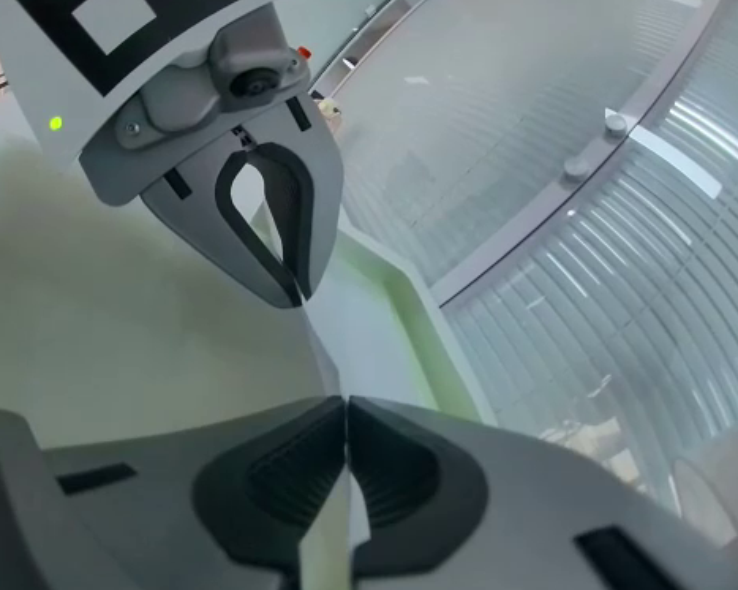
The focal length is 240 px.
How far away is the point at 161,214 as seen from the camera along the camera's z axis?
0.07m

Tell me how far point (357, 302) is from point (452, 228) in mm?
216

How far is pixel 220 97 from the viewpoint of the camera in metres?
0.06

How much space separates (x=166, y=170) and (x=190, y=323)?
0.09 metres

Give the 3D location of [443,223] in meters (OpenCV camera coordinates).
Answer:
(0.122, -0.114, 0.373)

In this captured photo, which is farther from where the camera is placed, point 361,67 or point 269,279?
point 361,67

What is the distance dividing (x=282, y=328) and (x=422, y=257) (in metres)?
0.28

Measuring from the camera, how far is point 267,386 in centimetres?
13.5

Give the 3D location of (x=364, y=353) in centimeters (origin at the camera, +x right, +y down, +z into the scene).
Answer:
(-0.4, 5.2, 21.1)

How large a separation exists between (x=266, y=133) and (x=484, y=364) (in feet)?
1.00

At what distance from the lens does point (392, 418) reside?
0.09 metres

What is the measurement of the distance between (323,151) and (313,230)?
1.56 inches

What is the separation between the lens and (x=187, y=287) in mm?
133

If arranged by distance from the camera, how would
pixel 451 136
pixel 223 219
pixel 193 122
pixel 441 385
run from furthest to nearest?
1. pixel 451 136
2. pixel 441 385
3. pixel 223 219
4. pixel 193 122

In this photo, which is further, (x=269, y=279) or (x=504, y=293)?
(x=504, y=293)

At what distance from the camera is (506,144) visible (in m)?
0.32

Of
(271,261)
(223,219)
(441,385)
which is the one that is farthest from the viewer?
(441,385)

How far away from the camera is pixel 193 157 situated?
0.07 meters

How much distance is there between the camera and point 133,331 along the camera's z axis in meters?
0.10

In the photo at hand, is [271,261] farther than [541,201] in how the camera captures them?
No

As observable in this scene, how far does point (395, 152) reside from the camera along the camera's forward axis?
1.615 ft

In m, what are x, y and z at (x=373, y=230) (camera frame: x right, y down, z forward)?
(0.011, -0.135, 0.486)

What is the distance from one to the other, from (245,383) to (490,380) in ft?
0.86
